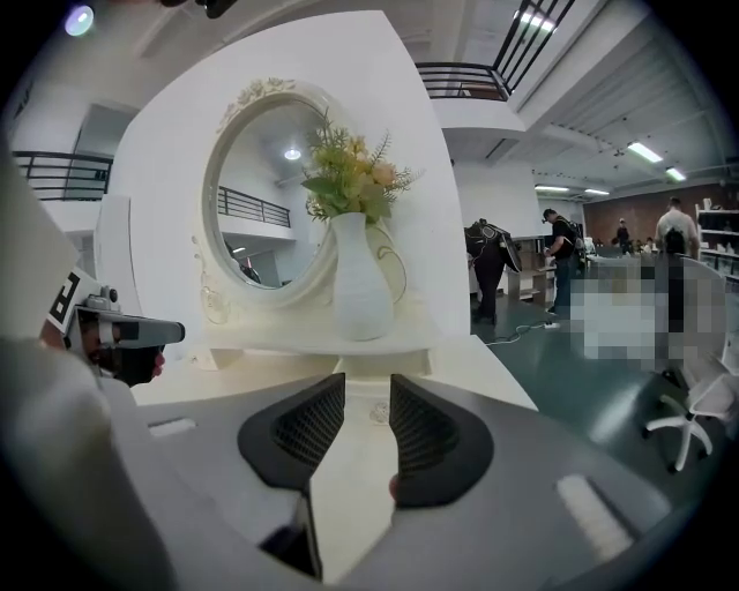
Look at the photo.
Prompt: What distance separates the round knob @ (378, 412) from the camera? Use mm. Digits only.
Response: 217

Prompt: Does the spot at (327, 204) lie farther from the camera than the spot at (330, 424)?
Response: yes

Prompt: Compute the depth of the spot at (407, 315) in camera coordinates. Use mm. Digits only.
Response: 374

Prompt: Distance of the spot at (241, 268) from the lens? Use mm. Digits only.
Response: 478

